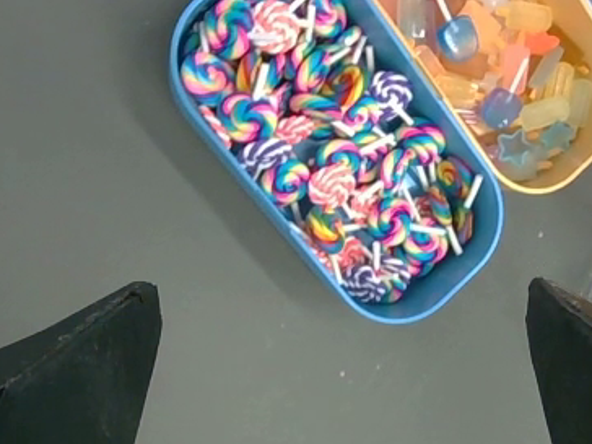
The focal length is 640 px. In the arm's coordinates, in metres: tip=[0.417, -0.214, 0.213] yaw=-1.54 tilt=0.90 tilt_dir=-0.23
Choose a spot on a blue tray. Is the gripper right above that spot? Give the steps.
Blue tray: pixel (431, 291)
Where the gripper would land: (236, 249)
Error right in the image ~ 0.098 m
Error up in the image ~ -0.023 m
Image right, in the arm's axes = (cos(yaw), sin(yaw)) = (cos(-1.54), sin(-1.54)) = (0.031, -1.000)
Image up, in the arm's axes = (-sin(yaw), cos(yaw)) = (1.000, 0.031)
Move = error right * image right + error up * image up = 0.098 * (0.031, -1.000) + (-0.023) * (1.000, 0.031) = (-0.020, -0.099) m
Target = tip + move = (0.417, -0.214) + (-0.020, -0.099) = (0.397, -0.313) m
Length of the move = sqrt((-0.020)**2 + (-0.099)**2) = 0.101 m
Lined up (within 0.02 m)? 0.101 >= 0.02, so no
